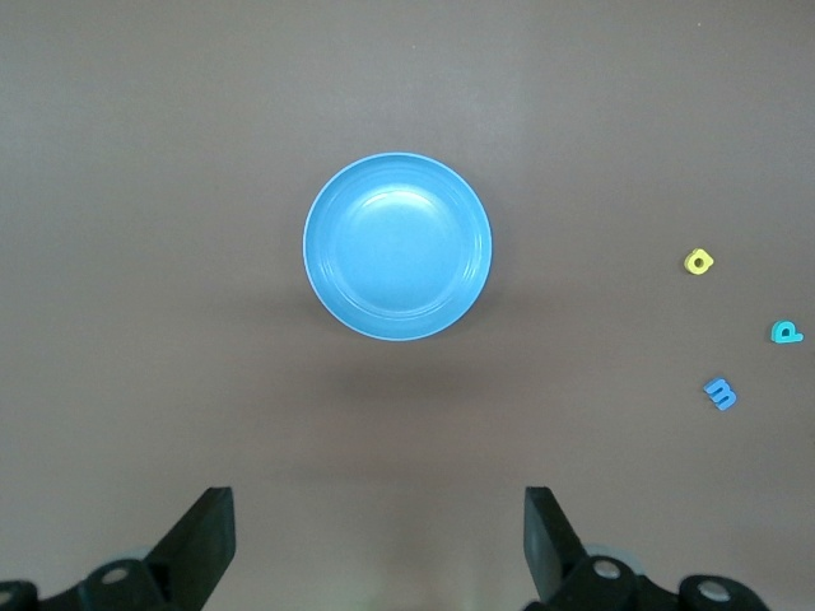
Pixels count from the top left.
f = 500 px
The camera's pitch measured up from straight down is 13 deg.
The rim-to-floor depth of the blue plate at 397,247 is 19 mm.
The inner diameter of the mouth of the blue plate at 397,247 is 185 mm.
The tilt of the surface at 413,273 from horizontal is 3 deg.
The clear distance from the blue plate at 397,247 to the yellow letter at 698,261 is 218 mm.
